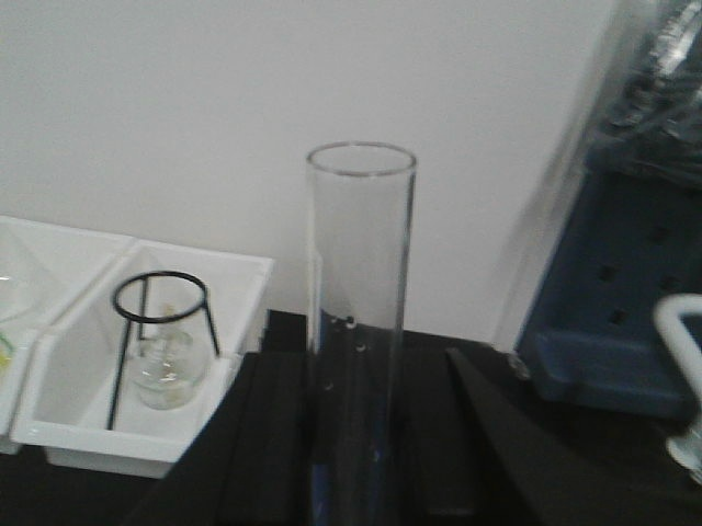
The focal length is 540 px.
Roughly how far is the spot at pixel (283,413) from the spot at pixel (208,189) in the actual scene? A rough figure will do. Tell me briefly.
Somewhere around 0.57 metres.
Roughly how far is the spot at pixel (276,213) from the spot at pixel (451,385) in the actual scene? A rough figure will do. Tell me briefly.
Somewhere around 0.56 metres.
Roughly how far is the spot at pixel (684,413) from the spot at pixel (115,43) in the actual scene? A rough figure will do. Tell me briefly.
Somewhere around 0.72 metres.
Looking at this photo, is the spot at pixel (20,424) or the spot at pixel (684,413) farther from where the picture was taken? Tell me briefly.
The spot at pixel (684,413) is the farther one.
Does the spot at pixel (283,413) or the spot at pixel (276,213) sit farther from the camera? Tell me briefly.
The more distant is the spot at pixel (276,213).
